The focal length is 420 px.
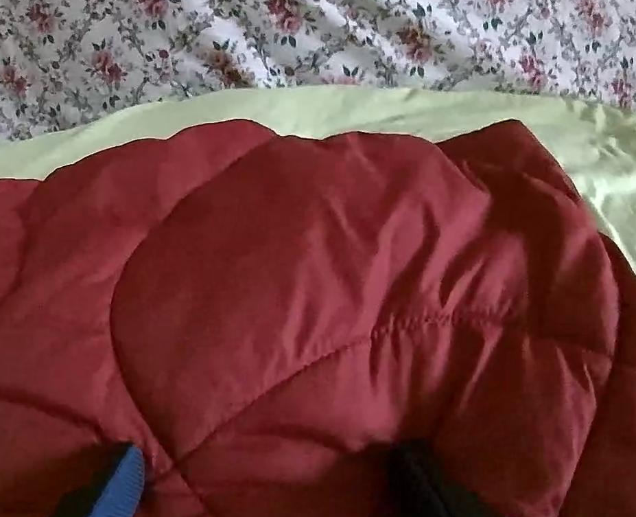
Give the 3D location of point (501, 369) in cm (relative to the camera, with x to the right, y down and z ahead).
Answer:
(5.3, 2.9, 10.9)

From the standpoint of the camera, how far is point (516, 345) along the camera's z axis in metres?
0.11

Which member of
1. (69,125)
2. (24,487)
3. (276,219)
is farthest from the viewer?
(69,125)

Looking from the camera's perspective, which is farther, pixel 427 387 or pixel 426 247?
pixel 426 247

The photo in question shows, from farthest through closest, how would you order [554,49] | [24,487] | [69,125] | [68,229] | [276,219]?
[69,125], [554,49], [68,229], [276,219], [24,487]

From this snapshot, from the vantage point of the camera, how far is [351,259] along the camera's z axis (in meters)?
0.12

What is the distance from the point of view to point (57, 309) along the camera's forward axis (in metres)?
0.12

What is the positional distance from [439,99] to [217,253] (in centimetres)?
39.1

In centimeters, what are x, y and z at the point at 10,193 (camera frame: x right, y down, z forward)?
(-19.4, -5.1, 21.9)

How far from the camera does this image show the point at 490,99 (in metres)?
0.43

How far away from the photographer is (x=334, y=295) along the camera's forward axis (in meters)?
0.12

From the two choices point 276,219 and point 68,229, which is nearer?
point 276,219

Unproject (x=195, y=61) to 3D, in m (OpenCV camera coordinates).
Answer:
(-0.131, -0.233, 0.437)

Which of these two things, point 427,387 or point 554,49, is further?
point 554,49

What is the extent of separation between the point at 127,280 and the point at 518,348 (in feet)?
0.42

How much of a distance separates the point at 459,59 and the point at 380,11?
10.2cm

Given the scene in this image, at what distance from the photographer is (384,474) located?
3.74 inches

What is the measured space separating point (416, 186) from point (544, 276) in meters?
0.06

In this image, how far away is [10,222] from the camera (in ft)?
0.65

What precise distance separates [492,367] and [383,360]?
0.107 ft

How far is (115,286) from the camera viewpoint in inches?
5.31

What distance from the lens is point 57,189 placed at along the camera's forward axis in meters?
0.20

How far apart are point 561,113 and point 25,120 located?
68.4 cm
